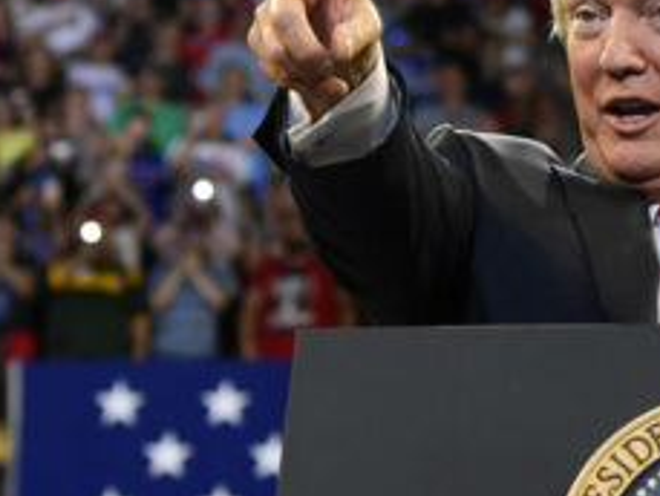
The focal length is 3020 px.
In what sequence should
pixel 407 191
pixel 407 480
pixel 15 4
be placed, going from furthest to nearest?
pixel 15 4 > pixel 407 191 > pixel 407 480

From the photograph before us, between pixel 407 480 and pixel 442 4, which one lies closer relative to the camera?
pixel 407 480

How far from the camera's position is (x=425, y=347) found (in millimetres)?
1506

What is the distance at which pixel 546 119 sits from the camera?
430 inches

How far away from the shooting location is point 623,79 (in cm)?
204

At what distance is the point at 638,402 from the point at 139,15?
38.7 ft

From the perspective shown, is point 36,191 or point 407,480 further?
point 36,191

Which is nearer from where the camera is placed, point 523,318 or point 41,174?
point 523,318

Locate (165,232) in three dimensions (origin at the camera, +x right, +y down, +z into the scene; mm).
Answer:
(-608, -59, 11159)

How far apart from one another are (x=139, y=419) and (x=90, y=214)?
11.6 feet

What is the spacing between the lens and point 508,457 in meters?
1.47

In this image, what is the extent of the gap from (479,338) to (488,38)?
35.9ft

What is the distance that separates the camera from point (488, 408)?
1.49m

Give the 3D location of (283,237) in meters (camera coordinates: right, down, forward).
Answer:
(-0.17, -0.04, 11.12)

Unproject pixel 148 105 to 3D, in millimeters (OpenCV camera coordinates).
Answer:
(-729, -572, 12115)

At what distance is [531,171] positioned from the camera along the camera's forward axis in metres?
2.05

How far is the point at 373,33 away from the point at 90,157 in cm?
1017

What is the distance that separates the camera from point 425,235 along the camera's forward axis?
6.41 feet

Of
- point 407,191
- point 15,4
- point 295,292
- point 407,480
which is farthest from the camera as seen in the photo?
point 15,4

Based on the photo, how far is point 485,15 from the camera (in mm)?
12806

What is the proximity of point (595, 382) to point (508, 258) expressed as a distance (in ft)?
1.75

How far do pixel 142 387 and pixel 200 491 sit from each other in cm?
32

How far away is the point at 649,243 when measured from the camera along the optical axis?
1.98m
